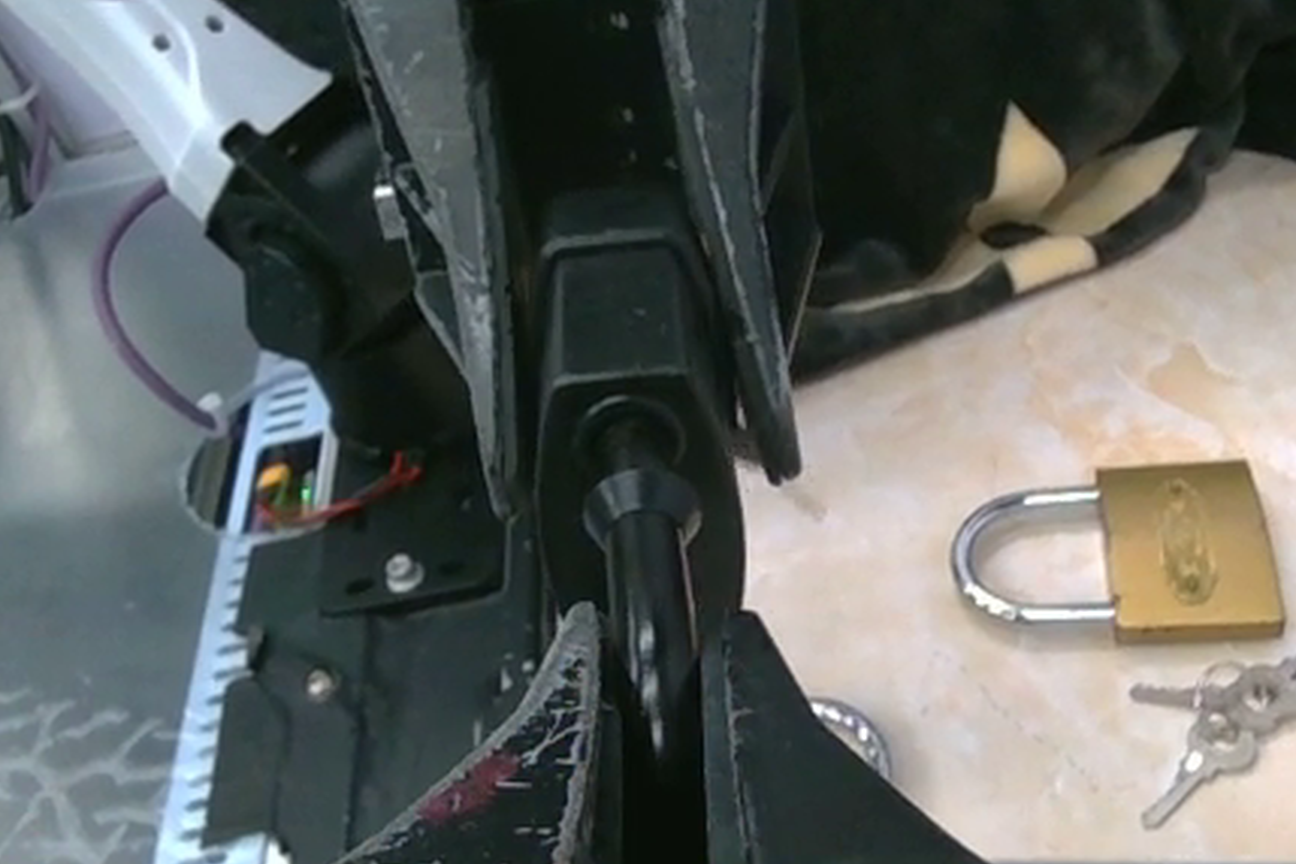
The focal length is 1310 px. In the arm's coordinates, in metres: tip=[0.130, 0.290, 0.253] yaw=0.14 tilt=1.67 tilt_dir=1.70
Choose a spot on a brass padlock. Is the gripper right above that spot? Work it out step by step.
Brass padlock: at (1179, 512)
Spot straight below the gripper: (687, 633)
Offset right in the image: about 0.121 m
Offset up in the image: about 0.201 m
Image right, in the arm's axes = (cos(yaw), sin(yaw)) = (cos(0.14), sin(0.14)) = (0.990, 0.140)
Image up, in the arm's axes = (-sin(yaw), cos(yaw)) = (-0.140, 0.990)
Move = offset right * image right + offset up * image up = 0.121 * (0.990, 0.140) + 0.201 * (-0.140, 0.990) = (0.092, 0.216) m
New position = tip + move = (0.130, 0.290) + (0.092, 0.216) = (0.222, 0.506) m
Length of the move = sqrt(0.092^2 + 0.216^2) = 0.235 m
Lined up (within 0.02 m)? 0.235 >= 0.02, so no
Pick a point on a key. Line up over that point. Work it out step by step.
Key: at (1225, 744)
Spot straight below the gripper: (687, 633)
Offset right in the image: about 0.116 m
Offset up in the image: about 0.123 m, ignoring height (the point only appears below the landing spot because of the viewpoint)
Image right, in the arm's axes = (cos(yaw), sin(yaw)) = (cos(0.14), sin(0.14)) = (0.990, 0.140)
Image up, in the arm's axes = (-sin(yaw), cos(yaw)) = (-0.140, 0.990)
Move = offset right * image right + offset up * image up = 0.116 * (0.990, 0.140) + 0.123 * (-0.140, 0.990) = (0.098, 0.138) m
New position = tip + move = (0.130, 0.290) + (0.098, 0.138) = (0.228, 0.428) m
Length of the move = sqrt(0.098^2 + 0.138^2) = 0.169 m
Lined up before the move (within 0.02 m)? 0.169 >= 0.02, so no
